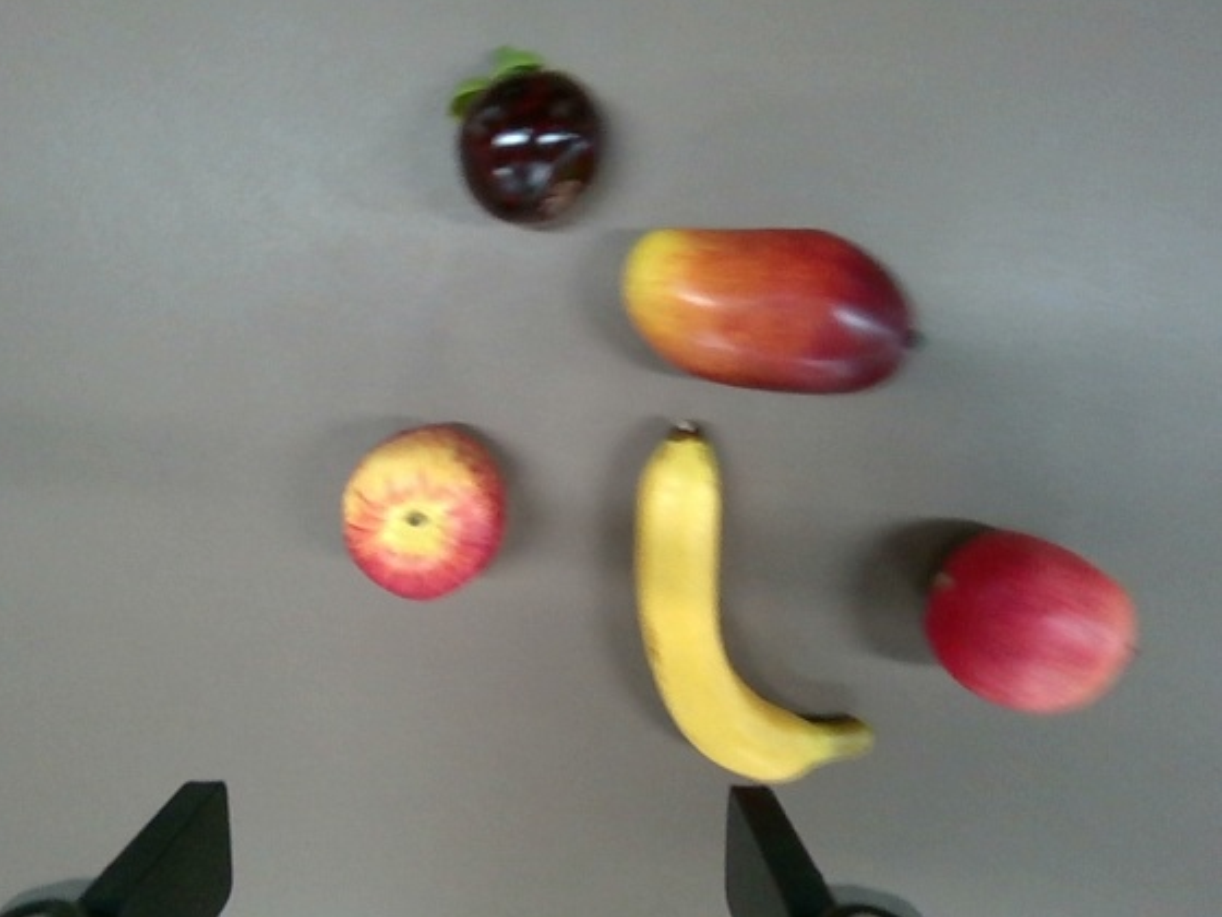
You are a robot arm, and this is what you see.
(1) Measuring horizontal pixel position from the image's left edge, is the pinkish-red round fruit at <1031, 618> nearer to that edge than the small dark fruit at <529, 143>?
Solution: no
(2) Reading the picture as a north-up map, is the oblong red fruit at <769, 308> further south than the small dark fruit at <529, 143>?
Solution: yes
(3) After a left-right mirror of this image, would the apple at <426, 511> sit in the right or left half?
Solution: right
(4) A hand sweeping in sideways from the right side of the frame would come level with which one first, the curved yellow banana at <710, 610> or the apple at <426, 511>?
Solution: the curved yellow banana
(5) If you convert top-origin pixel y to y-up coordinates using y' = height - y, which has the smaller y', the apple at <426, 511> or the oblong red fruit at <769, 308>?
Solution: the apple
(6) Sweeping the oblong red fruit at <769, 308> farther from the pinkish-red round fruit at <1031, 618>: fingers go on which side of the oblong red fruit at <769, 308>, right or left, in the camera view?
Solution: right
